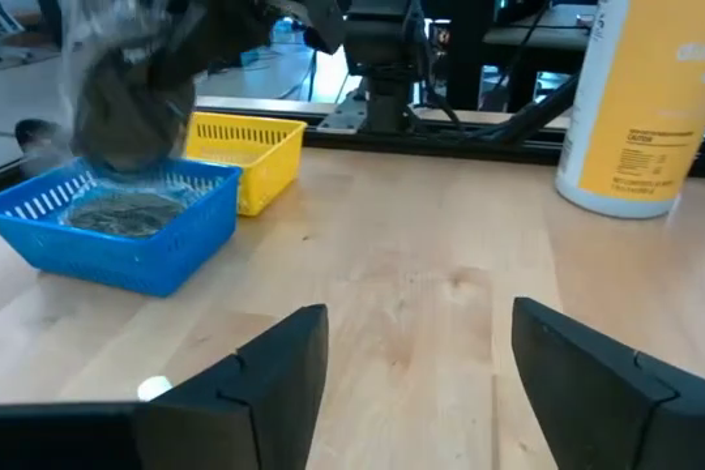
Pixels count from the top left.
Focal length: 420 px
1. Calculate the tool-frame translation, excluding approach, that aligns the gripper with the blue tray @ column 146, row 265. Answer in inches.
6.4 inches to the left; 2.2 inches down.
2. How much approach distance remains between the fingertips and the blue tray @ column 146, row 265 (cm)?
15.8 centimetres.
